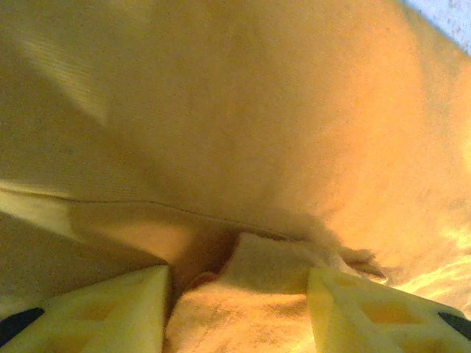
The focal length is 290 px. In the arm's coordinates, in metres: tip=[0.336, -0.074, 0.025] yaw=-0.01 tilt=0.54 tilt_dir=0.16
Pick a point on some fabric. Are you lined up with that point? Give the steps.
Fabric: pixel (169, 128)
Where the gripper would land: (239, 281)
Gap right in the picture ≈ -0.018 m
Gap up in the picture ≈ 0.051 m
Picture right, in the arm's axes = (cos(yaw), sin(yaw)) = (cos(-0.01), sin(-0.01)) = (1.000, -0.010)
Picture up, in the arm's axes = (-sin(yaw), cos(yaw)) = (0.010, 1.000)
Move = gap right × picture right + gap up × picture up = -0.018 × (1.000, -0.010) + 0.051 × (0.010, 1.000) = (-0.017, 0.051) m
New position = tip + move = (0.336, -0.074) + (-0.017, 0.051) = (0.319, -0.023) m
Distance to move = √((-0.017)² + 0.051²) = 0.054 m
Lined up (within 0.02 m)? 0.054 ≥ 0.02, so no
